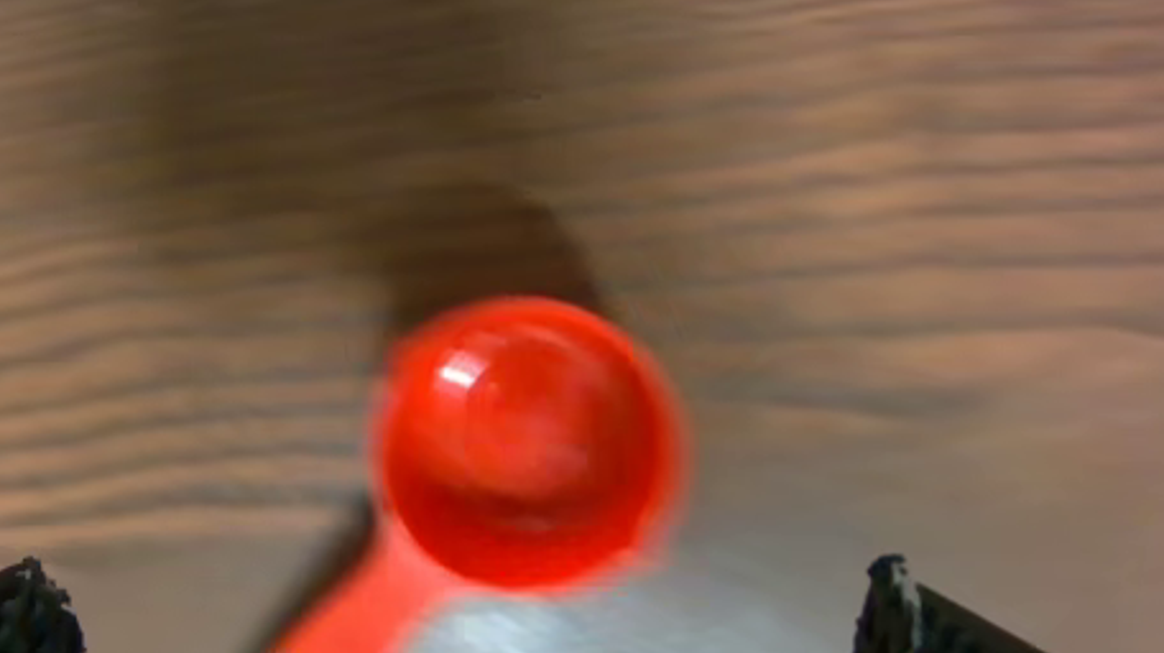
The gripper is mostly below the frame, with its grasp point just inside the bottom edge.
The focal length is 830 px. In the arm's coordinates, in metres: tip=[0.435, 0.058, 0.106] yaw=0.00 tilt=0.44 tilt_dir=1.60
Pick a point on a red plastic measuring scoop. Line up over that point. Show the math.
Red plastic measuring scoop: pixel (529, 450)
Going straight down, the gripper lands at: (473, 463)
Offset right in the picture ~ 0.014 m
Offset up in the picture ~ 0.003 m
Picture right, in the arm's axes = (cos(yaw), sin(yaw)) = (cos(0.00), sin(0.00)) = (1.000, 0.000)
Picture up, in the arm's axes = (-sin(yaw), cos(yaw)) = (0.000, 1.000)
Move = offset right * picture right + offset up * picture up = 0.014 * (1.000, 0.000) + 0.003 * (0.000, 1.000) = (0.014, 0.003) m
Target = tip + move = (0.435, 0.058) + (0.014, 0.003) = (0.449, 0.061) m
Length of the move = sqrt(0.014**2 + 0.003**2) = 0.014 m
Lined up to begin with (within 0.02 m)? 0.014 < 0.02, so yes
